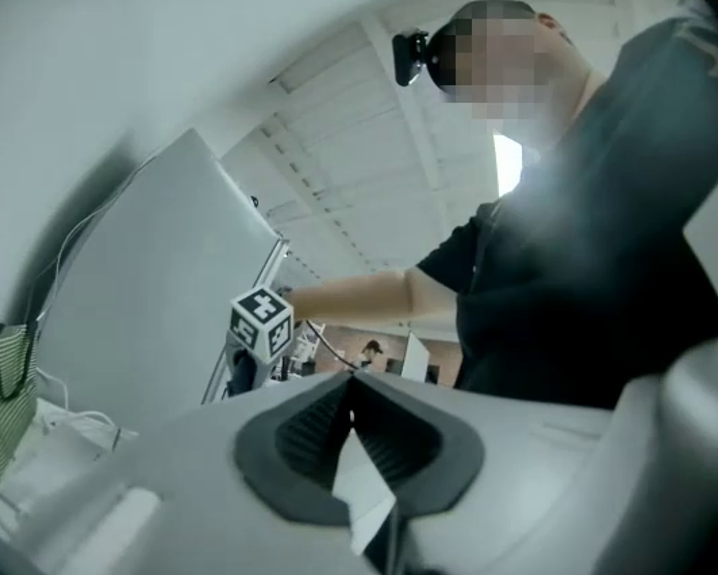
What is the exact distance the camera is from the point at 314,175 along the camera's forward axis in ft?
6.402

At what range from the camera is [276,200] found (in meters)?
2.438

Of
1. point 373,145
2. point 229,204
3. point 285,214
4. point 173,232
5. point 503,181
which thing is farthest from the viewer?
point 285,214

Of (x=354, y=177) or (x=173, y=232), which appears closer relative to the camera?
(x=173, y=232)

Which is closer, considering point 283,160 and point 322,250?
point 283,160

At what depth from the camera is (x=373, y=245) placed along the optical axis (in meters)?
2.812

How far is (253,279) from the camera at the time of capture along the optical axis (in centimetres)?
62.0

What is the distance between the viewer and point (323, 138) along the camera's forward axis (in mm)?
1538

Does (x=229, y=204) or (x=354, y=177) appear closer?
(x=229, y=204)

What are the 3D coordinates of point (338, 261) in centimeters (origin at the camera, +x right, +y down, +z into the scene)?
(-33.8, -43.3, 341.2)

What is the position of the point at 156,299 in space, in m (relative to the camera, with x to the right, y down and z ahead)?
(-0.468, 0.037, 0.349)

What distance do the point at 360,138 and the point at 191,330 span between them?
1.780 metres

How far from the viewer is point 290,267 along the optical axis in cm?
386.1

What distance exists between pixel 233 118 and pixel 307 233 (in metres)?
2.077

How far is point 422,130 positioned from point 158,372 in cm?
184.3

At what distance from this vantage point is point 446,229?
2050 mm

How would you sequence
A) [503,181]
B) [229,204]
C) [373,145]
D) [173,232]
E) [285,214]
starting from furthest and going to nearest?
[285,214] > [373,145] > [503,181] > [229,204] > [173,232]

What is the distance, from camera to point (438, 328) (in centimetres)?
436.1

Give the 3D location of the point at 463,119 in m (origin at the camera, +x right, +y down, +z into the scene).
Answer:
(0.761, -1.159, 1.108)

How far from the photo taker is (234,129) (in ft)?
2.852

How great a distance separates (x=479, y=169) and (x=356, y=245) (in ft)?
6.121

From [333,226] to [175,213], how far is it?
228.5 centimetres

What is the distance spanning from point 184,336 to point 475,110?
6.317 ft
